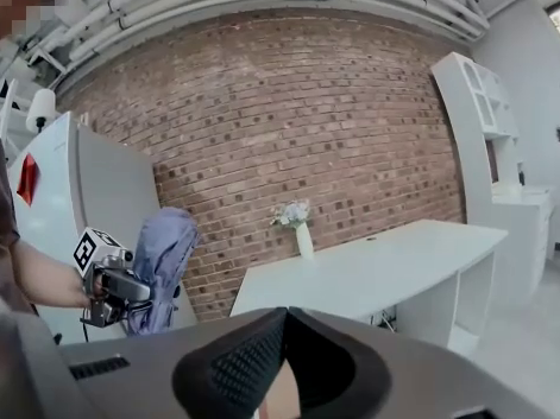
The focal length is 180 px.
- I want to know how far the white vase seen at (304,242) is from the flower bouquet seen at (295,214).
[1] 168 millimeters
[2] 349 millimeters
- 1
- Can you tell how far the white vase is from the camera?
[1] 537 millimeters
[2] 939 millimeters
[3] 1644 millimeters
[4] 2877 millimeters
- 2
